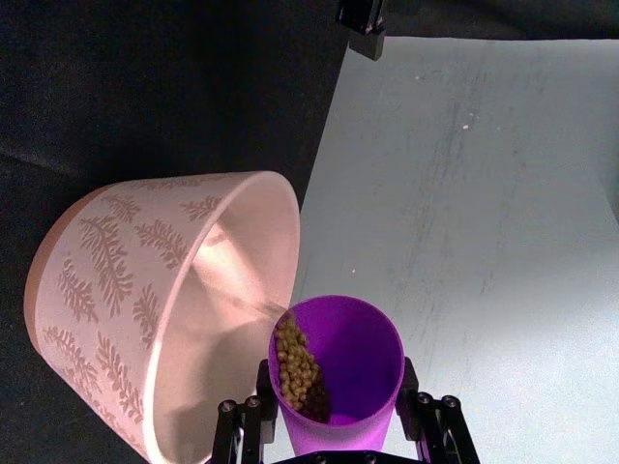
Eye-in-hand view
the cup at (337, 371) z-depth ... 172 millimeters
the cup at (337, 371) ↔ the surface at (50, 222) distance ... 138 millimeters
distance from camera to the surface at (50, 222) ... 157 millimeters
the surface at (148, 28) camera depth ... 179 millimeters
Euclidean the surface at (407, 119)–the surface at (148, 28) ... 651 millimeters
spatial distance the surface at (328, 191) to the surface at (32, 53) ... 654 millimeters
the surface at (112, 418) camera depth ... 132 millimeters
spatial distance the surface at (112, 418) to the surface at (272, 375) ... 57 millimeters
